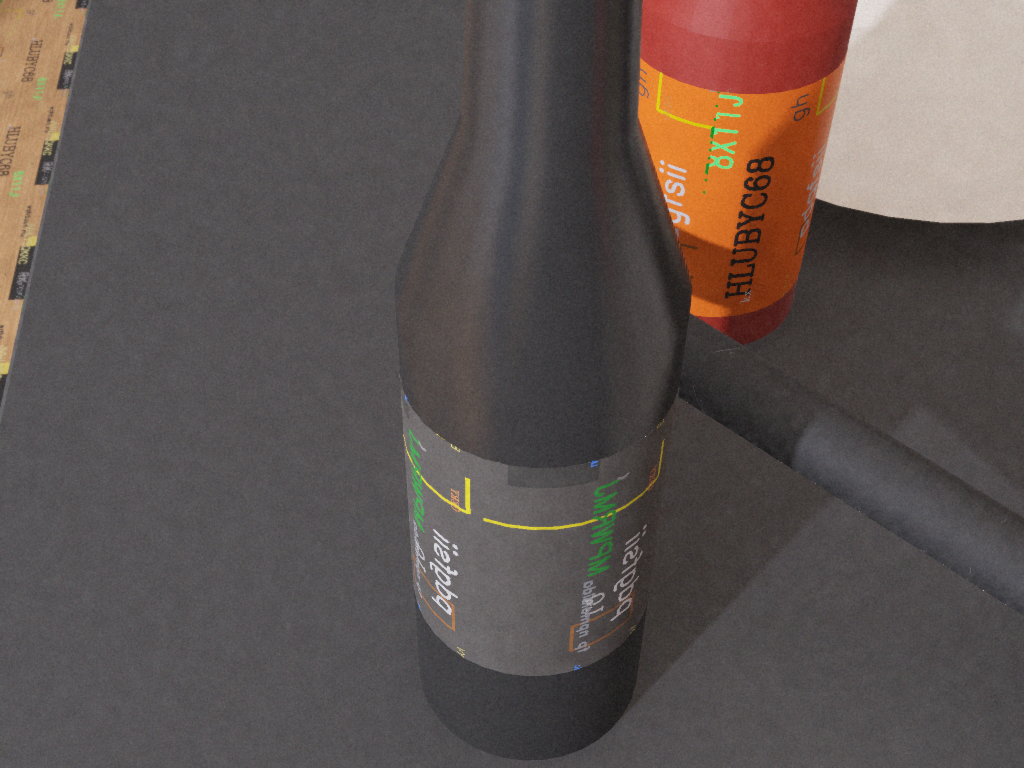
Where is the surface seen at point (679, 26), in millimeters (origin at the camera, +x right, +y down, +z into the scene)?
(47, -101, 376)

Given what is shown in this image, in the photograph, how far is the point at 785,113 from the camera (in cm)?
39.0

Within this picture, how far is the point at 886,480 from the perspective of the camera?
34.7cm

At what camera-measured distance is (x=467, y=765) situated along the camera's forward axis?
1.127 ft

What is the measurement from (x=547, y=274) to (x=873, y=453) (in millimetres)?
147

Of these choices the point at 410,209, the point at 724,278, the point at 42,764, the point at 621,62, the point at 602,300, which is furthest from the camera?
the point at 410,209

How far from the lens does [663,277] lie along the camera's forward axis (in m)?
0.25

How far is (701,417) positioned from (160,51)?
30.8 cm

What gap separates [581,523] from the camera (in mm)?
277

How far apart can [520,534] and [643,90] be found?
0.18 m

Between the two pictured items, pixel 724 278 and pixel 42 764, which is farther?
pixel 724 278

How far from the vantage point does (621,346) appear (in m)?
0.25

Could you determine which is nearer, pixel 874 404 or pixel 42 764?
pixel 42 764

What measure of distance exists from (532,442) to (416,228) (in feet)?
0.15

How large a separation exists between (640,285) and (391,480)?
183 mm

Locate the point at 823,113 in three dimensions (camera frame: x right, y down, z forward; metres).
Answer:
(0.094, -0.082, 0.402)

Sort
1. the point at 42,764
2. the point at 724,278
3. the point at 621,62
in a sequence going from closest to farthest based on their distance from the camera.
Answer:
the point at 621,62 → the point at 42,764 → the point at 724,278

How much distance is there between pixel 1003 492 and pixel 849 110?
20.4 cm

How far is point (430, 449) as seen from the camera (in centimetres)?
27.5

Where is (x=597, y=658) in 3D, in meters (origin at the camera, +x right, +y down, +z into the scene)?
(0.021, 0.066, 0.319)

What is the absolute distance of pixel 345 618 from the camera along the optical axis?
1.231 ft

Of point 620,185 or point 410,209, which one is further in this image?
point 410,209

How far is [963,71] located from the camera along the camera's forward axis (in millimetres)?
574
